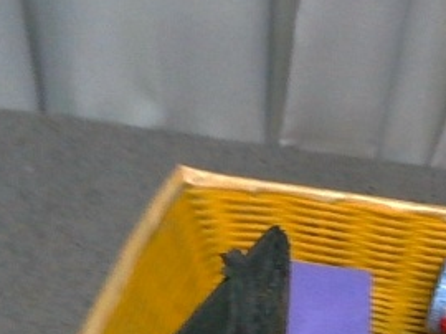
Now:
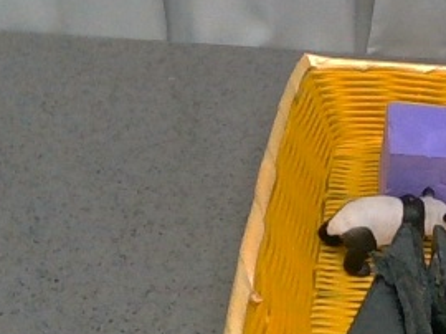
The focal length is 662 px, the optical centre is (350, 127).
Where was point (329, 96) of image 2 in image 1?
[207, 222]
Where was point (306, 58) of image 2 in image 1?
[180, 172]
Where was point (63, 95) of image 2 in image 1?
out of view
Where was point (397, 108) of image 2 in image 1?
hidden
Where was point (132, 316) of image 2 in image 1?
out of view
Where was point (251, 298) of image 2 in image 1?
out of view
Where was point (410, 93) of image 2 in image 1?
[309, 226]
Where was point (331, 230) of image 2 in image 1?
out of view
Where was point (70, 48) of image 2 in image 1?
out of view
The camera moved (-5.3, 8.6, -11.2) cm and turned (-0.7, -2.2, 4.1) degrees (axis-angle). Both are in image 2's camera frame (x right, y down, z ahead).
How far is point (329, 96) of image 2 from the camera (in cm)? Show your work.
Match in image 1: (207, 222)
Lens distortion: small
Corrected for the turn = (207, 222) rotated by (0.7, 2.2, -4.1) degrees = (240, 222)
Shift in y = 222 - 96 = 126 px
Pixels from centre = 222 - 127 = 95 px
Depth = (focal length · move down - pixels from centre · move ahead) / shift = (662 · 8.6 - 95 · (-11.2)) / 126 = (5693.2 - (-1064)) / 126 = 6757.2 / 126 = 53.6 cm
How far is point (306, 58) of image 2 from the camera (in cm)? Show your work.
Match in image 1: (180, 172)
Lens distortion: small
Corrected for the turn = (180, 172) rotated by (0.7, 2.2, -4.1) degrees = (210, 175)
Shift in y = 175 - 58 = 117 px
Pixels from centre = 175 - 127 = 48 px
Depth = (focal length · move down - pixels from centre · move ahead) / shift = (662 · 8.6 - 48 · (-11.2)) / 117 = (5693.2 - (-537.6)) / 117 = 6230.8 / 117 = 53.3 cm
